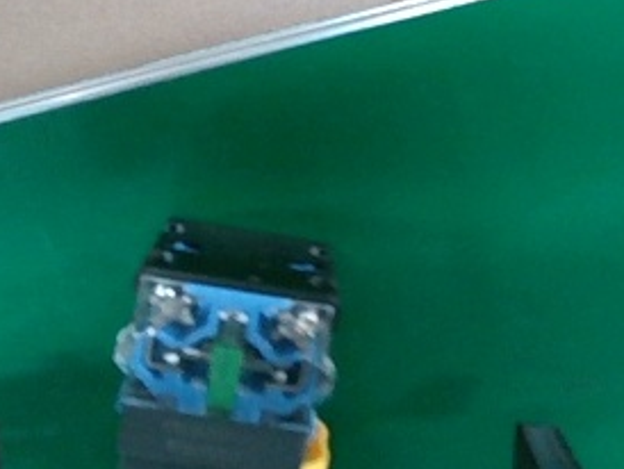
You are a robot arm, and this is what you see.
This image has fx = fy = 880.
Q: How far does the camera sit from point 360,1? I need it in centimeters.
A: 22.2 cm
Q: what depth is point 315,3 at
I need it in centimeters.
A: 22.3 cm
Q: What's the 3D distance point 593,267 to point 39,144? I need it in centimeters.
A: 10.6 cm
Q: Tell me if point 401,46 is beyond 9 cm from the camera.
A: Yes
